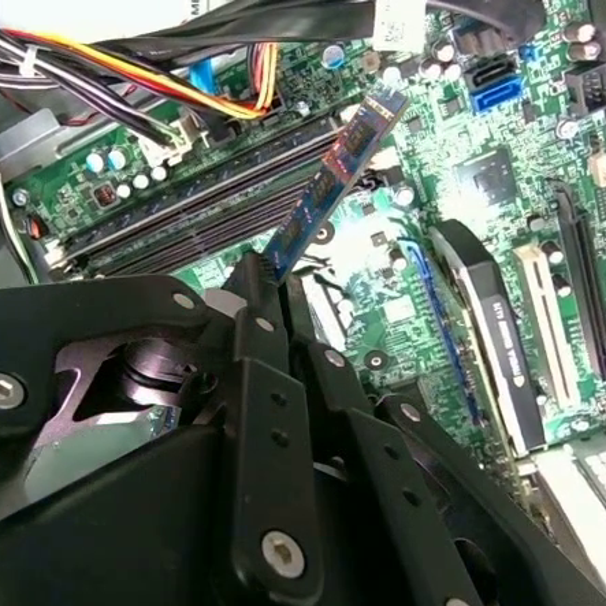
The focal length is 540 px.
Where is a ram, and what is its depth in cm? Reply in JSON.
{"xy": [335, 170], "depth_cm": 15.7}
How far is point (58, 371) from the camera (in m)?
0.090
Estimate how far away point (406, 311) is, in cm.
26.1
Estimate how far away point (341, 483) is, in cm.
9.4
